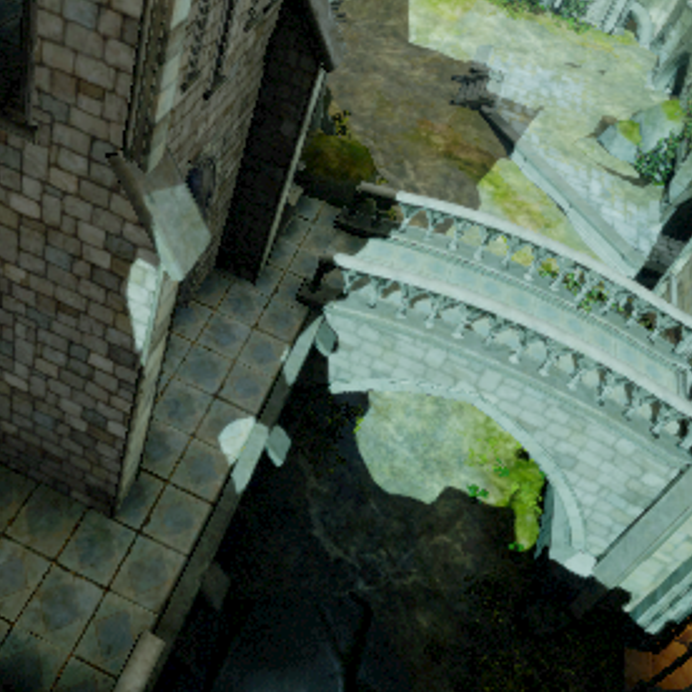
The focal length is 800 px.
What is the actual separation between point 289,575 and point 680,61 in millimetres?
34822

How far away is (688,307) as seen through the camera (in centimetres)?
2230

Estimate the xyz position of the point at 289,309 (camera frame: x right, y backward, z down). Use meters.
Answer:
(-1.34, -18.66, -0.93)

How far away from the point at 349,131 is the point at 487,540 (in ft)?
62.3

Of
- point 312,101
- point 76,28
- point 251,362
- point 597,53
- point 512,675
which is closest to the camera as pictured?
point 76,28

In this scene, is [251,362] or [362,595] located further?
[362,595]

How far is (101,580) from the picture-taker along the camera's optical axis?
13599 millimetres

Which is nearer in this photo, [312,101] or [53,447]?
[53,447]

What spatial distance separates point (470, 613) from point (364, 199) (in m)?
10.9

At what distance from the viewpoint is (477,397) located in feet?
63.6

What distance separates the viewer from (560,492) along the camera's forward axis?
20.8 metres

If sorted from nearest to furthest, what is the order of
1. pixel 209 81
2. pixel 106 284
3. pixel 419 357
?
pixel 106 284, pixel 209 81, pixel 419 357

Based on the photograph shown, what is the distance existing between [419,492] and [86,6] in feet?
61.7

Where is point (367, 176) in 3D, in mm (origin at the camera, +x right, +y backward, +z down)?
(578, -22113, -4805)

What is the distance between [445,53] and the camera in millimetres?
41894

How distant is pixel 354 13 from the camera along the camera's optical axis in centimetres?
4235

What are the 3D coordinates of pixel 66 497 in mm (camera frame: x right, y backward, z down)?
(-4853, -14207, 2517)

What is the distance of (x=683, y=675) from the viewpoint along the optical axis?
22501 millimetres

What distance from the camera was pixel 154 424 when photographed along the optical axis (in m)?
15.6

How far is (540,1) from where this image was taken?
4693 cm

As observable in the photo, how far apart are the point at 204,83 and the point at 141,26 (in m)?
4.04

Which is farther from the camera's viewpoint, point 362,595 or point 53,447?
point 362,595

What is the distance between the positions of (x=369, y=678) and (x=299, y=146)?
502 inches
